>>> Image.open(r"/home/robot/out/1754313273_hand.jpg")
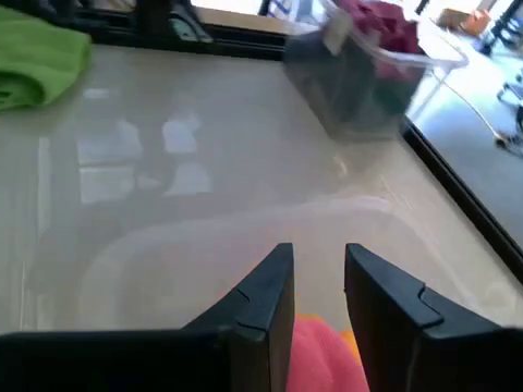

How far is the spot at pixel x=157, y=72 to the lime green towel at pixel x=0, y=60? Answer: It comes to 7.1 inches.
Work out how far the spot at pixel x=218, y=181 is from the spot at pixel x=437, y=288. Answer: My estimate is 10.8 inches.
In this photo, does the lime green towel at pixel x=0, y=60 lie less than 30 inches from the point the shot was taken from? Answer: Yes
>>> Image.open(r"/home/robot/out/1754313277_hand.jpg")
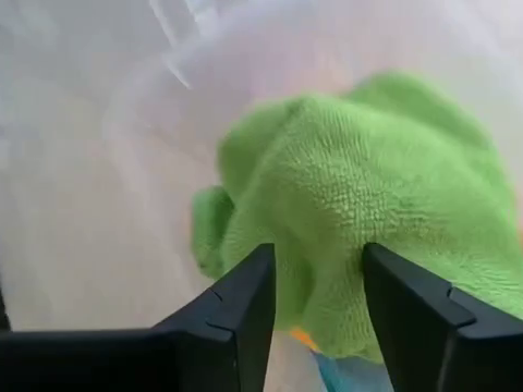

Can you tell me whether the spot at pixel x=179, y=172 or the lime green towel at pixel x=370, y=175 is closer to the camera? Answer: The lime green towel at pixel x=370, y=175 is closer.
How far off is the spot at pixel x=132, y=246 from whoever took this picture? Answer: Close to 13.7 inches.
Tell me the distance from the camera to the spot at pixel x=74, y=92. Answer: Somewhere near 15.8 inches.
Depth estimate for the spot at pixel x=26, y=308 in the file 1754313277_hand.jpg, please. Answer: It's roughly 14.5 inches from the lens.
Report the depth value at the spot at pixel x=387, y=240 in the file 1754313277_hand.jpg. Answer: Close to 4.0 inches.
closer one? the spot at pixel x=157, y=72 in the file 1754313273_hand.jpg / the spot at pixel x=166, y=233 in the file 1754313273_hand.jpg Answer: The spot at pixel x=166, y=233 in the file 1754313273_hand.jpg.
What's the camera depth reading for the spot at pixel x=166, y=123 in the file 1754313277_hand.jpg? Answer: The spot at pixel x=166, y=123 in the file 1754313277_hand.jpg sits about 14.2 inches away.
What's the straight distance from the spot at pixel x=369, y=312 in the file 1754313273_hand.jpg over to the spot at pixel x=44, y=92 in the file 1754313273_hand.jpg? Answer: Somewhere around 17.0 inches.
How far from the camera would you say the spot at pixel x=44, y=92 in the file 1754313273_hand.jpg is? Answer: I'd estimate 15.7 inches.
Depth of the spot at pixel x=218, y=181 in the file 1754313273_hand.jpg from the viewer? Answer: Estimated at 15.8 inches.
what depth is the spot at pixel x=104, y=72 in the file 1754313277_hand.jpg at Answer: Looks like 15.5 inches.
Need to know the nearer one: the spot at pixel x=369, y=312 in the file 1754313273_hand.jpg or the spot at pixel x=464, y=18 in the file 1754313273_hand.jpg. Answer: The spot at pixel x=369, y=312 in the file 1754313273_hand.jpg is closest.
